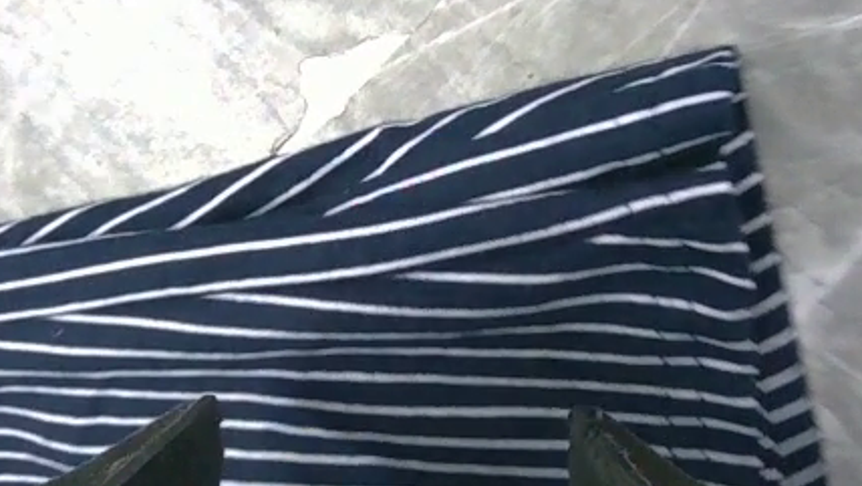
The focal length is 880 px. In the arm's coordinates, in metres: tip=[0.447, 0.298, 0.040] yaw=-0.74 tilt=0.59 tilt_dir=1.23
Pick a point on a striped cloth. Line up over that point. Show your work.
Striped cloth: at (492, 265)
Spot straight below the gripper: (416, 380)
Offset right in the image ~ 0.015 m
Offset up in the image ~ 0.024 m
Image right, in the arm's axes = (cos(yaw), sin(yaw)) = (cos(-0.74), sin(-0.74)) = (0.738, -0.674)
Image up, in the arm's axes = (-sin(yaw), cos(yaw)) = (0.674, 0.738)
Move = offset right * image right + offset up * image up = 0.015 * (0.738, -0.674) + 0.024 * (0.674, 0.738) = (0.027, 0.008) m
Goal = tip + move = (0.447, 0.298) + (0.027, 0.008) = (0.474, 0.306) m
Length of the move = sqrt(0.027**2 + 0.008**2) = 0.028 m
Lined up already (within 0.02 m)? 0.028 >= 0.02, so no
